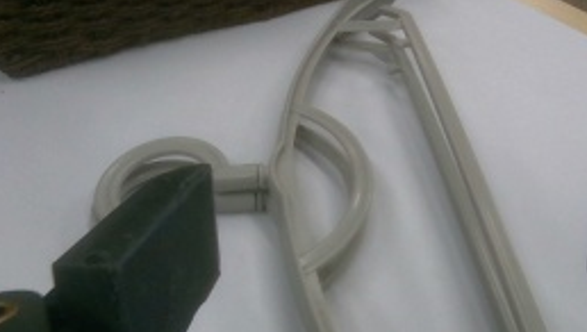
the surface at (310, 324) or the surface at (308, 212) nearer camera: the surface at (310, 324)
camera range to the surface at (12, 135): 302 mm
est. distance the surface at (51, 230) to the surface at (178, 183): 188 mm
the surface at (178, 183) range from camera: 92 mm
